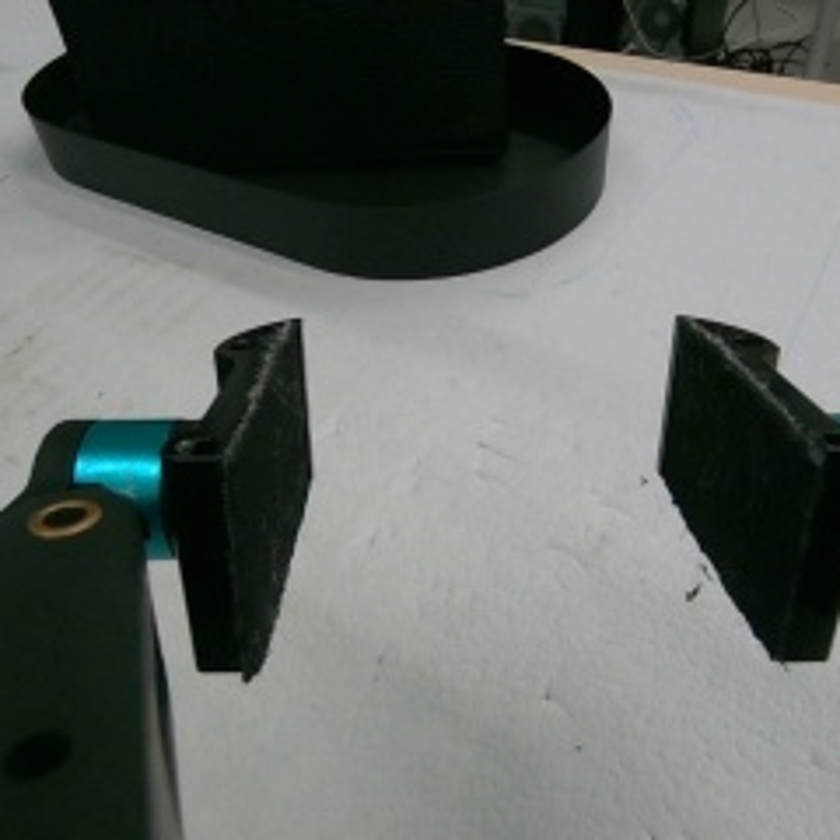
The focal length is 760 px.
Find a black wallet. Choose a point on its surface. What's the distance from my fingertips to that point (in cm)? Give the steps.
Where the fingertips would meet: pixel (486, 463), depth ≈ 11.2 cm
Black wallet: pixel (239, 85), depth ≈ 32.5 cm
Forward = object depth - fingertip depth = 32.5 - 11.2 = 21.3 cm
Right of the fingertips ≈ -8.9 cm
Down from the fingertips ≈ -14.9 cm
Total distance = sqrt(forward^2 + right^2 + down^2) = sqrt(21.3^2 + (-8.9)^2 + (-14.9)^2) = 27.5 cm
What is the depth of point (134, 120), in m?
0.337
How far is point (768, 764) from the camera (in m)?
0.148
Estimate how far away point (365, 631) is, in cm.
17.7
